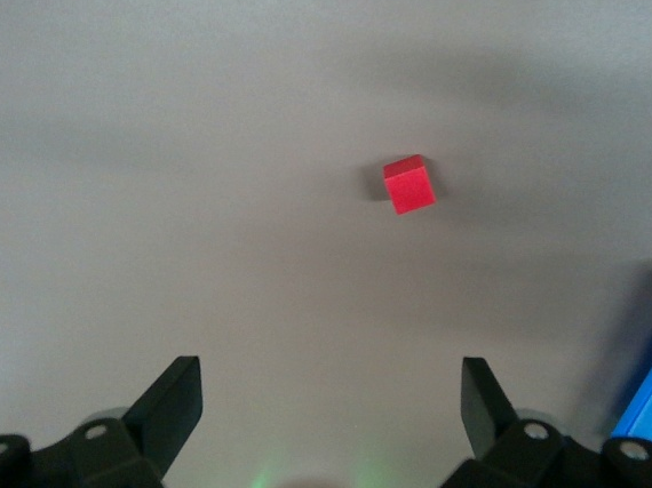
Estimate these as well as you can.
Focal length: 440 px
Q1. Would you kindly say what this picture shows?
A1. It shows a red cube on a pale grey surface, seen from above a black two-fingered gripper, with part of a blue object at the right edge.

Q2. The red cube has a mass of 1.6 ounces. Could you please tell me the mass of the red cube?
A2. 1.6 ounces

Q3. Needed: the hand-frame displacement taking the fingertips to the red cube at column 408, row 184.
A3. 0.05 m right / 0.07 m up / 0.20 m forward

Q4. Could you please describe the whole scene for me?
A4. A small red cube rests on a plain, pale grey surface, with soft shadows around it. Two black gripper fingers reach in from the bottom corners, and part of a bright blue object shows at the right edge. Faint green light glows near the bottom of the picture.

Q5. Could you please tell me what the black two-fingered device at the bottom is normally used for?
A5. Gripping and picking up objects

